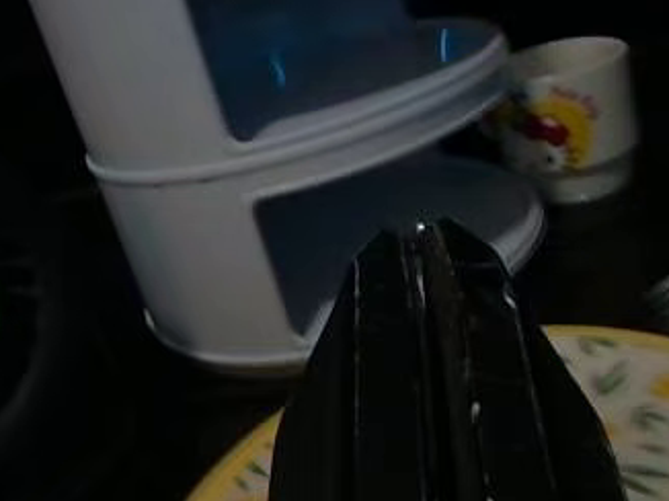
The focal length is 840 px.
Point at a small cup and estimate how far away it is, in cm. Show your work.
Location: (567, 128)
Endpoints: (498, 129), (633, 113)
Apparent span = sqrt((633 - 498)^2 + (129 - 113)^2) = 136 px
Actual span ≈ 7.7 cm
Distance = focal length * actual span / apparent span = 840 * 7.7 / 136 = 47.6 cm
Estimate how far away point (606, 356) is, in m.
0.30
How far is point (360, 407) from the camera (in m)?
0.07
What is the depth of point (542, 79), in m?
0.47
